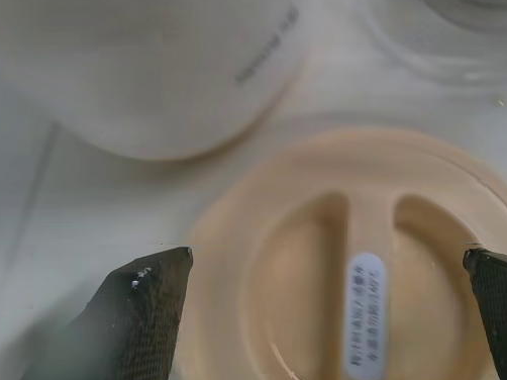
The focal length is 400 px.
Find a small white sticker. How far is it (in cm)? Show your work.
Location: (368, 316)
Endpoints: (345, 318), (386, 318)
Span in the image = 386 - 345 = 41 px
True span: about 1.2 cm
Depth = focal length * true span / span in the image = 400 * 1.2 / 41 = 11.7 cm
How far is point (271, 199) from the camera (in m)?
0.15
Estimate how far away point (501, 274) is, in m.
0.08
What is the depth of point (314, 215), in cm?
14.3
